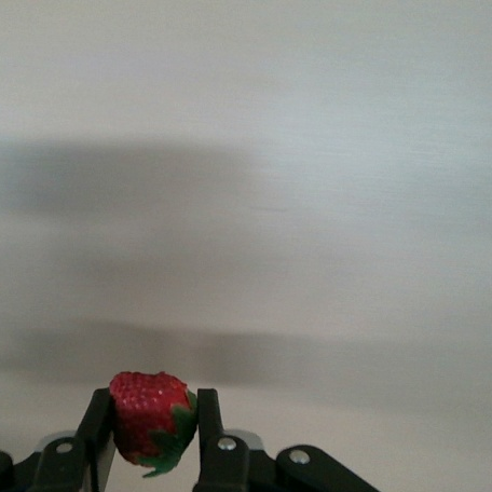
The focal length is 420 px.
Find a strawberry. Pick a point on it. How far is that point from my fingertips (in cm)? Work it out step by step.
Where the fingertips would meet: pixel (156, 412), depth: about 16.4 cm
Strawberry: pixel (150, 418), depth: about 14.0 cm
Ahead = object depth - fingertip depth = 14.0 - 16.4 = -2.4 cm
Right of the fingertips: about 0.0 cm
Down from the fingertips: about -0.7 cm
Distance = sqrt(ahead^2 + right^2 + down^2) = sqrt((-2.4)^2 + 0.0^2 + (-0.7)^2) = 2.5 cm
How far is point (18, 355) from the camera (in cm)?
21.5
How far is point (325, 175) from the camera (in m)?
0.183
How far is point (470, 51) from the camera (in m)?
0.170
